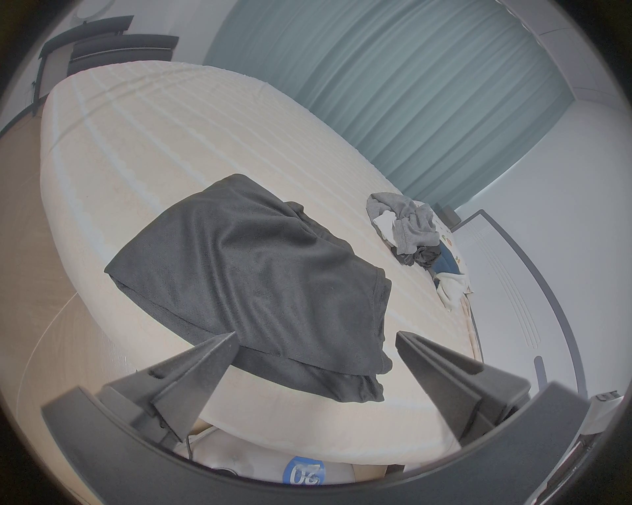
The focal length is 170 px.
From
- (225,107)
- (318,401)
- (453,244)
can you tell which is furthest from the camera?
(453,244)

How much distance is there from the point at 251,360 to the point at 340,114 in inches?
68.79

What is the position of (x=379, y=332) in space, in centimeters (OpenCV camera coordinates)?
(9.2, 11.3, 21.8)

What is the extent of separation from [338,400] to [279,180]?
35.2 centimetres

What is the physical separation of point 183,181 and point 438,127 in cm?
175.3

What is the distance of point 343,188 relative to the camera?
475 millimetres

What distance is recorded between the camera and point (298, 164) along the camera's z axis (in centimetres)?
39.2

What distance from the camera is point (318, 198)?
0.35 m

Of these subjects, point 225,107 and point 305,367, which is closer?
point 305,367

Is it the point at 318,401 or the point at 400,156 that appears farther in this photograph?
the point at 400,156

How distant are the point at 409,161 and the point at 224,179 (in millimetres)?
1623

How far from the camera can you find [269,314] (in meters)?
0.14

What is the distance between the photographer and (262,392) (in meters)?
0.12

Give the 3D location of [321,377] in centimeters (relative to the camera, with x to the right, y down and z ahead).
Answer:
(0.7, 12.4, 14.5)

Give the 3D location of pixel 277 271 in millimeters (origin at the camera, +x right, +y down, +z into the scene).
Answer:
(-36, 19, 167)

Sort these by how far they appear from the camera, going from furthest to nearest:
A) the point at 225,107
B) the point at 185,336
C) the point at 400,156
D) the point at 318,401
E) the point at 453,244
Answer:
the point at 400,156 > the point at 453,244 > the point at 225,107 > the point at 318,401 > the point at 185,336

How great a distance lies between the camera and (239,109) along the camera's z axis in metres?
0.40

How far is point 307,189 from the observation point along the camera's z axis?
348 mm

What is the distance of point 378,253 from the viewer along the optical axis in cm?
38.5

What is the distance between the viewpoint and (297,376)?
0.448ft

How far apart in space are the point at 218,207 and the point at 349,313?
0.615 feet

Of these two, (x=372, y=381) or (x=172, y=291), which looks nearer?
(x=172, y=291)

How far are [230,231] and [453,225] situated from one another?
5.536ft
